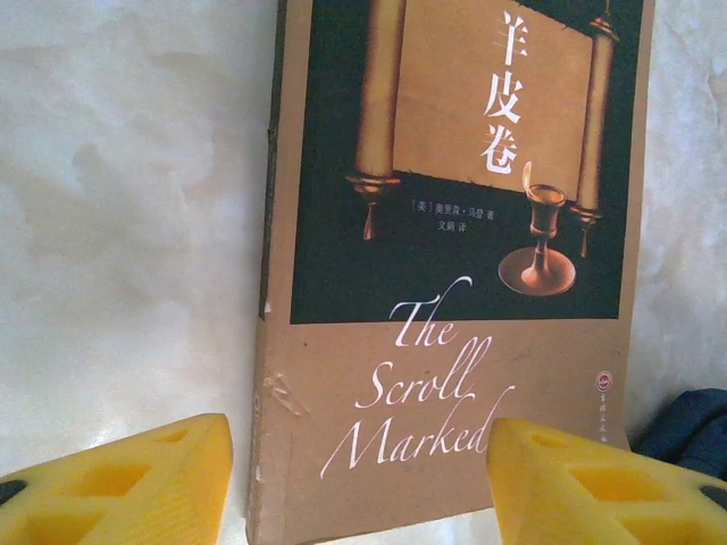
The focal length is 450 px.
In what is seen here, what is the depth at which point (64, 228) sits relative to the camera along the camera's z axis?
3.99 inches

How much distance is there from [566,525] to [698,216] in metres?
0.256

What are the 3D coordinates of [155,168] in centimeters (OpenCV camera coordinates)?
(-5.0, -2.7, 11.0)

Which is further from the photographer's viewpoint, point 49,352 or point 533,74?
point 533,74

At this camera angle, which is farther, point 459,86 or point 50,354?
point 459,86

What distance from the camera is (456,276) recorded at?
14.0cm

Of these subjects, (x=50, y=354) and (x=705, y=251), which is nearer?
(x=50, y=354)

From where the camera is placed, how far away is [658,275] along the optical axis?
233mm

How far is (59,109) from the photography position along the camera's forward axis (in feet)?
0.323

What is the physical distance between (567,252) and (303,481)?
0.119 meters

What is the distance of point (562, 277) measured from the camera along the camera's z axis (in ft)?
0.531

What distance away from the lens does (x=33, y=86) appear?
0.315 ft

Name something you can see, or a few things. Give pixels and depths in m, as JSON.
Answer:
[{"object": "book", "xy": [454, 227], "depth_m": 0.138}]

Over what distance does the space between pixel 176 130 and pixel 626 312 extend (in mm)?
173

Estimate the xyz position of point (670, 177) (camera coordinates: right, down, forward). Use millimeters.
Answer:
(163, -51, 229)

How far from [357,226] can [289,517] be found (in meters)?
0.082

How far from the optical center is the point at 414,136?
12.8 centimetres

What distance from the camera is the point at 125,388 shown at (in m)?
0.111
